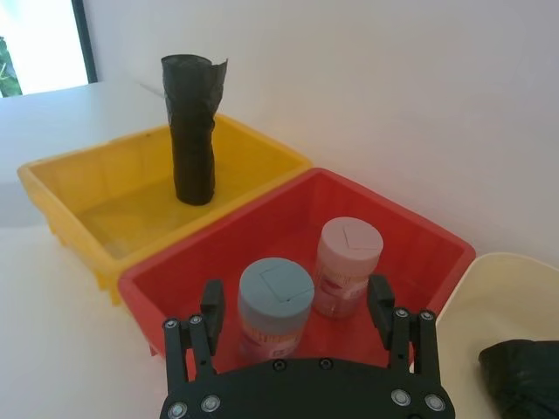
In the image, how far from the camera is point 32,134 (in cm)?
50.1

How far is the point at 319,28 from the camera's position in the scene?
384 millimetres

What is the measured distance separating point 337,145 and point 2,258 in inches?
14.76

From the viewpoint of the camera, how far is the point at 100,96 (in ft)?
2.075

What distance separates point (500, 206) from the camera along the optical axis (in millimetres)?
339

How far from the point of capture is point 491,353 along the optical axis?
0.266 m

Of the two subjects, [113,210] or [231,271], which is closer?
[231,271]

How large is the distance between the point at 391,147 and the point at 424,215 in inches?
3.41

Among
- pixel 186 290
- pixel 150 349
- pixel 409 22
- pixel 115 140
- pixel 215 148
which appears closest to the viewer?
pixel 150 349

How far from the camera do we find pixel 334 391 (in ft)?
0.334

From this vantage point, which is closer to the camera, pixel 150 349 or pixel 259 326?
pixel 259 326

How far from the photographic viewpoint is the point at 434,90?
334 mm

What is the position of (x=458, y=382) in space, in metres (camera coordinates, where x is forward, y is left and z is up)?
(0.275, -0.144, -0.140)

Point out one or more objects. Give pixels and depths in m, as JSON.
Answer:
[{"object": "red bin", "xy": [288, 209], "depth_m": 0.363}, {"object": "garbage bag", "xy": [521, 380], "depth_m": 0.237}, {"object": "cream tray", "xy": [472, 297], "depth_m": 0.313}, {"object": "pale-lidded jar", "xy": [348, 261], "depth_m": 0.261}]

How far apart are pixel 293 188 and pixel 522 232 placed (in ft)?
0.752

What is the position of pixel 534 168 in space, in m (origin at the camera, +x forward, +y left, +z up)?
(0.307, -0.229, 0.037)

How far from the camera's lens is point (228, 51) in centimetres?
49.0

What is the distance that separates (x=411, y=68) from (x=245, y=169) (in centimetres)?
22.6
